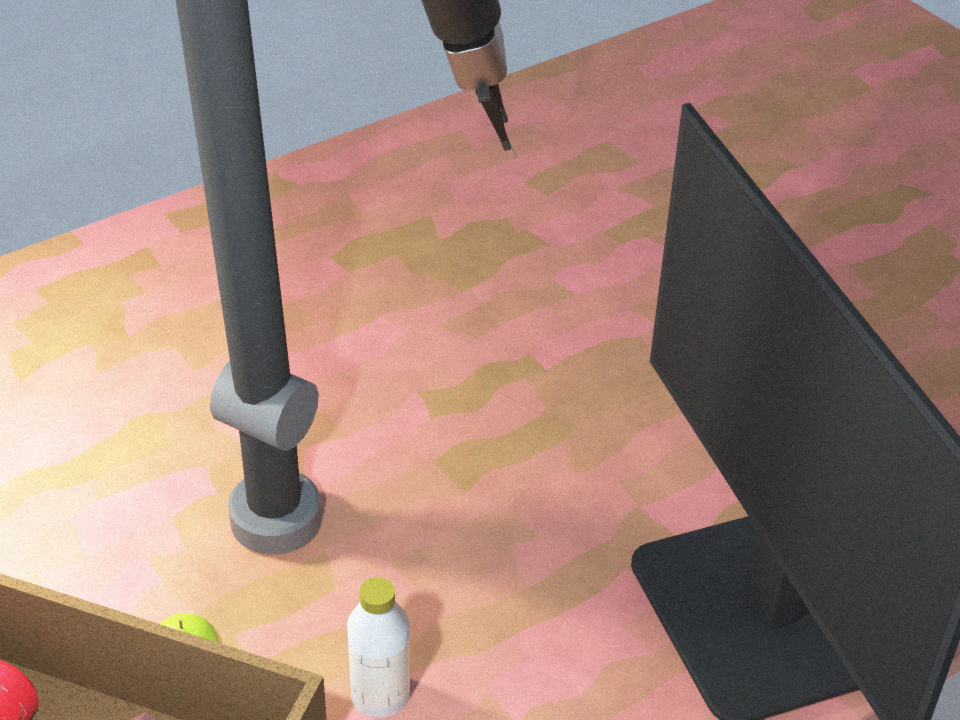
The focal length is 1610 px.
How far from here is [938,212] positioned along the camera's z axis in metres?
2.016

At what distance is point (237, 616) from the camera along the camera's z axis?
152.2 cm

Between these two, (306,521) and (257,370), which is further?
(306,521)

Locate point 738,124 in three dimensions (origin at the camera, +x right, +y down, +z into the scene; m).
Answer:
(0.345, -0.314, 2.150)

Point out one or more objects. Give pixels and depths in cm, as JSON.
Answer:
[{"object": "monitor", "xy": [797, 469], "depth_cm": 136.0}]

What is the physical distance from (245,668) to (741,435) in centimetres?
48.4

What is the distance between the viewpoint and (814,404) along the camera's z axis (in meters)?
1.305

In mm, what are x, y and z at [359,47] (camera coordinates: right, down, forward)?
(-290, -752, 3875)

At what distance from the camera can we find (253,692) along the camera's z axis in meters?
1.362

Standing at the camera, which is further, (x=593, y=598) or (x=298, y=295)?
(x=298, y=295)

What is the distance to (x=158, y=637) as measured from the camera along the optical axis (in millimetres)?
1358

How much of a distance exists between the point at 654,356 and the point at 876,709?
1.445ft

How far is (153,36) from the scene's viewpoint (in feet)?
12.766

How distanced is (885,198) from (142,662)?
44.46 inches

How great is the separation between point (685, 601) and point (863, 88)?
0.974 metres

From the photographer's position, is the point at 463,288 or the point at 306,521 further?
the point at 463,288

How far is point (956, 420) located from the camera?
174.1 centimetres

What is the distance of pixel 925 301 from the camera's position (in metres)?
1.887
